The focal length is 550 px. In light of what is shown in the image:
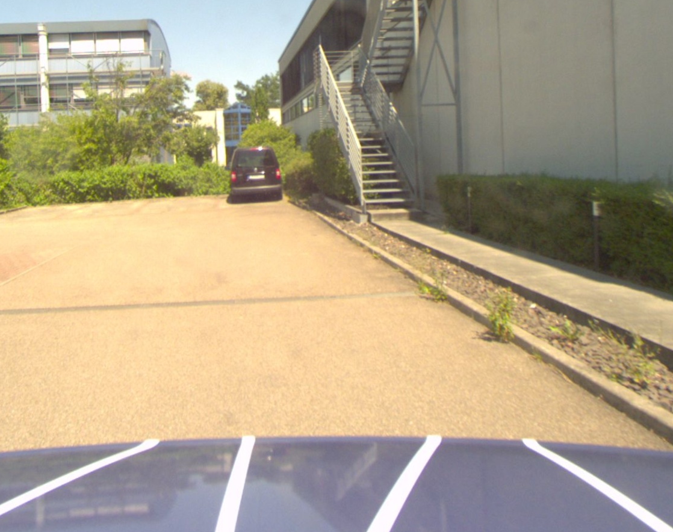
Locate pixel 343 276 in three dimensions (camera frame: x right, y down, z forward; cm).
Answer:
(3, 10, 787)

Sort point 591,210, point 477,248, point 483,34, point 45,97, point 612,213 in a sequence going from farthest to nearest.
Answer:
point 45,97 > point 483,34 > point 477,248 > point 591,210 > point 612,213

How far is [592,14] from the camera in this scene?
7343 millimetres

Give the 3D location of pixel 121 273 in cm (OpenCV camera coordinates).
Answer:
(-340, 13, 834)

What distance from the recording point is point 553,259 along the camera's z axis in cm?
688

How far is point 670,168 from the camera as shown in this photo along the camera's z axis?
6.63m

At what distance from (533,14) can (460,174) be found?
3.61 m

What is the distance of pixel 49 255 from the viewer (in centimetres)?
1037

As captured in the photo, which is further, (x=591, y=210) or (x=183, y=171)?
(x=183, y=171)

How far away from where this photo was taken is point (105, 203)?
814 inches

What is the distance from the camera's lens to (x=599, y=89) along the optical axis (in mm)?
7481

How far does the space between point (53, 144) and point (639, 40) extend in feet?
69.9

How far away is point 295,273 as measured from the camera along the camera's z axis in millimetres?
8059

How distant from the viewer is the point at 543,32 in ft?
27.7

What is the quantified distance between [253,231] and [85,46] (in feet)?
81.1

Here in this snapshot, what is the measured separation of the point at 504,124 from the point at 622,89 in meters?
2.93

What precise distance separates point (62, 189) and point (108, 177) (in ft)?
6.12

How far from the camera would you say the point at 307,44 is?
102ft

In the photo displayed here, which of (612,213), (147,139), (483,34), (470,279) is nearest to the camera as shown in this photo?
(612,213)

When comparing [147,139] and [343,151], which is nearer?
[343,151]

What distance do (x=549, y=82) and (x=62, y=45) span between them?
30.1 metres

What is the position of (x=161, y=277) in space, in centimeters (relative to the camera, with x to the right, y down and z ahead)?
(-264, 17, 799)

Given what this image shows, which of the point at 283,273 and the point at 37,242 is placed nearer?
the point at 283,273
